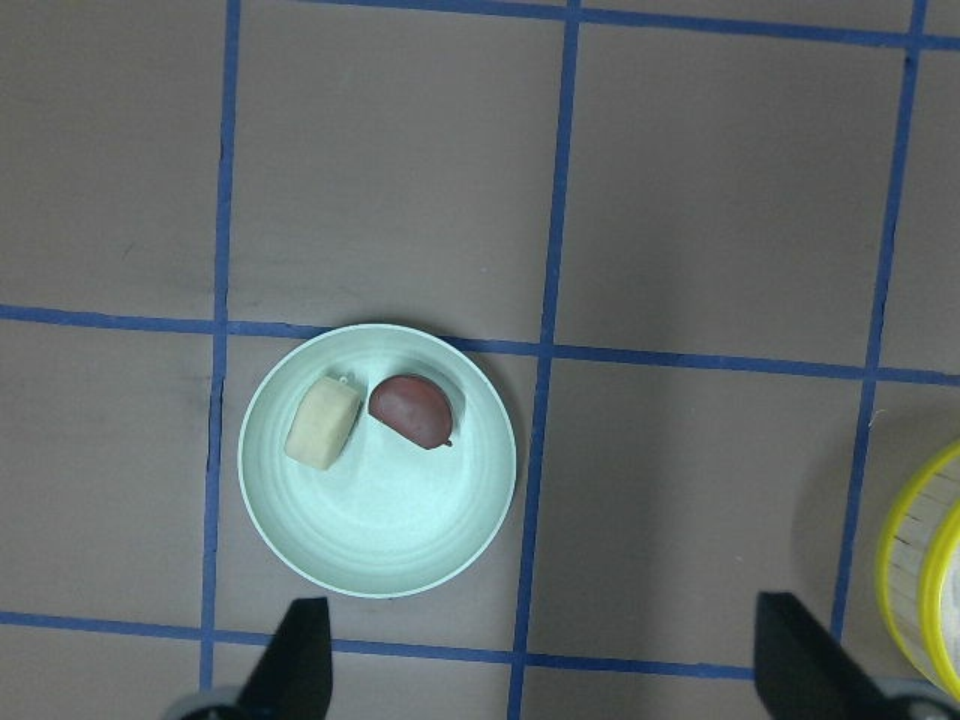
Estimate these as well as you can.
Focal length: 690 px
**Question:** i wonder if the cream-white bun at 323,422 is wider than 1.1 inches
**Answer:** yep

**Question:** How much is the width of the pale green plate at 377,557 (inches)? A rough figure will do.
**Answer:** approx. 8 inches

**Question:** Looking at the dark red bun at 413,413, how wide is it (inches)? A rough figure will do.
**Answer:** approx. 2 inches

